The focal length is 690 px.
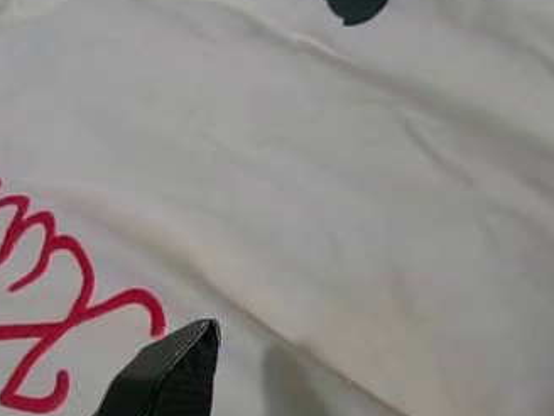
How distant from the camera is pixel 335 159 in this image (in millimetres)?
161

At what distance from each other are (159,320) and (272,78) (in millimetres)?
67

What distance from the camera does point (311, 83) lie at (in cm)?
17.4

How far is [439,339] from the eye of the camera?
5.39 inches

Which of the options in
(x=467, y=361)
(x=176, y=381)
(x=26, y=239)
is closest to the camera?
(x=176, y=381)

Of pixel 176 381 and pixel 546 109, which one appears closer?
pixel 176 381

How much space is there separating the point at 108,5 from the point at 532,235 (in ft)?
0.468

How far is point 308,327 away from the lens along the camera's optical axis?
0.474ft

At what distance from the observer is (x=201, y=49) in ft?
0.626

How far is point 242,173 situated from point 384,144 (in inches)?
1.34

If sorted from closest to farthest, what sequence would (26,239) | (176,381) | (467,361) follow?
(176,381) < (467,361) < (26,239)

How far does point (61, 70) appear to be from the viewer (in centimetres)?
20.8

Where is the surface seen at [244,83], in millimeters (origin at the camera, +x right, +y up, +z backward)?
(-8, 31, -180)

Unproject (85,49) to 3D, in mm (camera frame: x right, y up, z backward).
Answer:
(-55, 45, -209)

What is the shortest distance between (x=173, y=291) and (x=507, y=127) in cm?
8.6

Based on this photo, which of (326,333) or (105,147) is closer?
(326,333)

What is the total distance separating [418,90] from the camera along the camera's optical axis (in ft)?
0.552

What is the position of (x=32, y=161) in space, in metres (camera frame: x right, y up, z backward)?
(-0.064, 0.012, -0.193)

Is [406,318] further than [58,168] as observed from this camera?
No

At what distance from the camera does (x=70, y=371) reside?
0.155m

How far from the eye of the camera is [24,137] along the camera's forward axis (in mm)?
199

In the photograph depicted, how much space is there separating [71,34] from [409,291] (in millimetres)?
133
